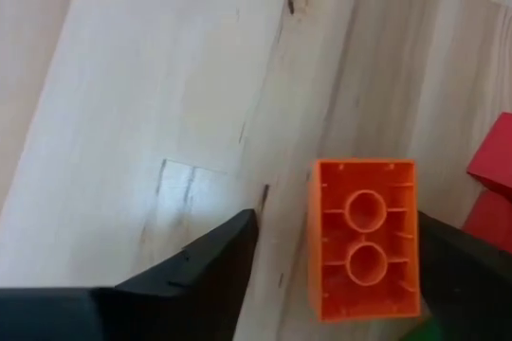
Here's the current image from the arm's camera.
camera depth of the orange two-stud brick = 85 mm.
the orange two-stud brick lateral position vs fingertips = Right 8 mm.
